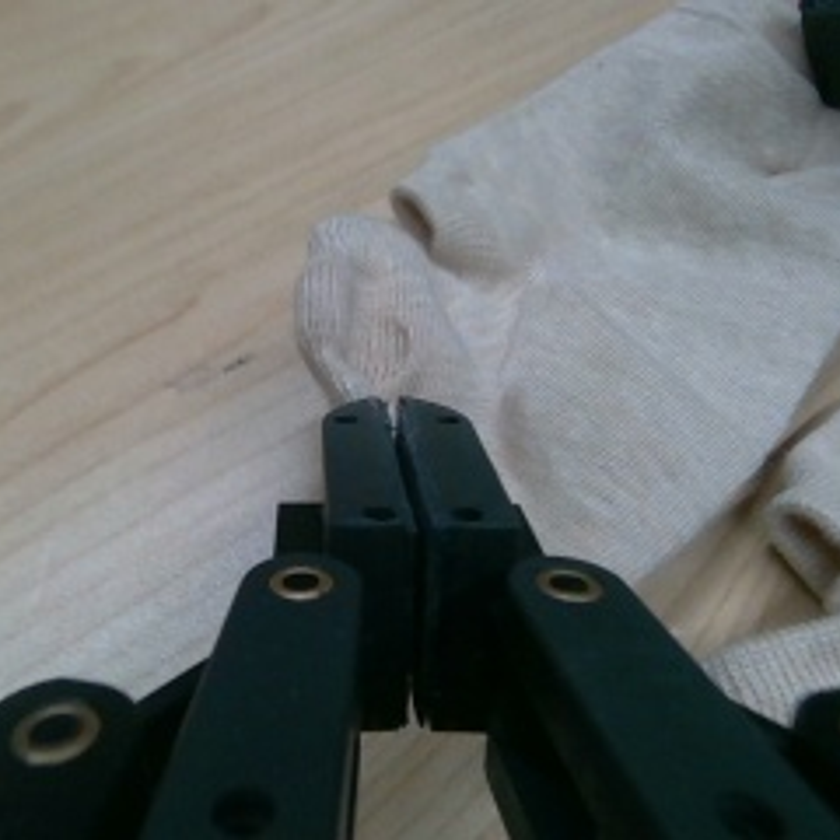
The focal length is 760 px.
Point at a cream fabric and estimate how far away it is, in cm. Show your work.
Location: (607, 295)
Endpoints: (470, 132), (815, 371)
Size in pixels = √((815 - 470)² + (371 - 132)²) = 420 px
Real size ≈ 8.4 cm
Distance from the camera = focal length × real size / size in pixels = 760 × 8.4 / 420 = 15.2 cm
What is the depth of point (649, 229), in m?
0.162
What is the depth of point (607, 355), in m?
0.135
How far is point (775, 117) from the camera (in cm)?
16.4
